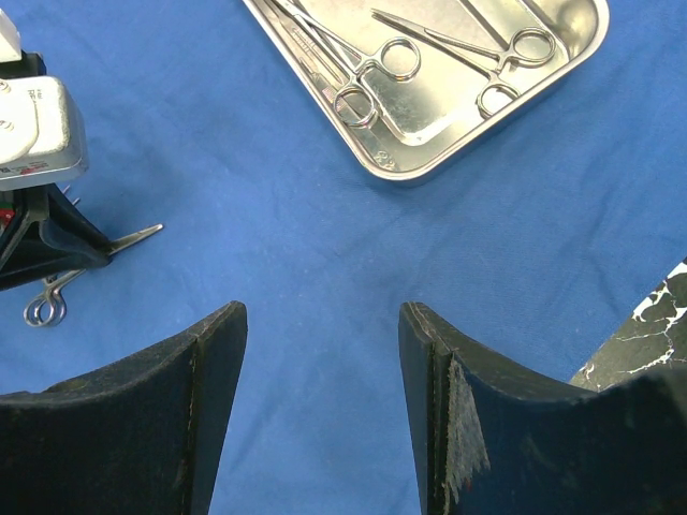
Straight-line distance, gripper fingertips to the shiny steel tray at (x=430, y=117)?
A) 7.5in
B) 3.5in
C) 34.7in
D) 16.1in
A
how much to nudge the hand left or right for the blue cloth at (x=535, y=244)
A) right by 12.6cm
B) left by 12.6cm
A
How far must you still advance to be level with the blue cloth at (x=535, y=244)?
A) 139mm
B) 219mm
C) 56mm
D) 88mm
D
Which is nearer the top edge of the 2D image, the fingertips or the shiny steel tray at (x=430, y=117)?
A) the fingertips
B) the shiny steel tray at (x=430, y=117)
B
